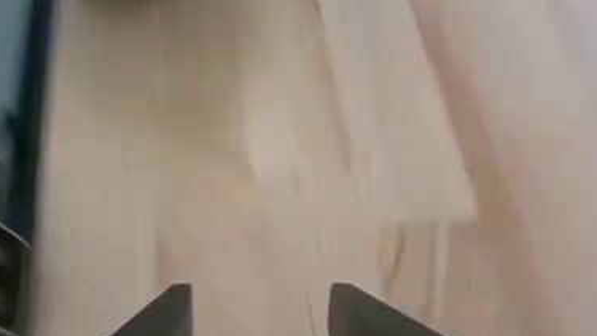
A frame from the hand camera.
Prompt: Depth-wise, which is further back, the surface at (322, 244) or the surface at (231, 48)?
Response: I'd go with the surface at (231, 48).

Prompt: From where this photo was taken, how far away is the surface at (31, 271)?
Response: Close to 212 millimetres.

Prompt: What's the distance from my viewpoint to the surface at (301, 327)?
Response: About 201 millimetres.

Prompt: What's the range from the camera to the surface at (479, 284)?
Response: 209 millimetres.

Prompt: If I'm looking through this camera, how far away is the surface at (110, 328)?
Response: About 201 millimetres from the camera.

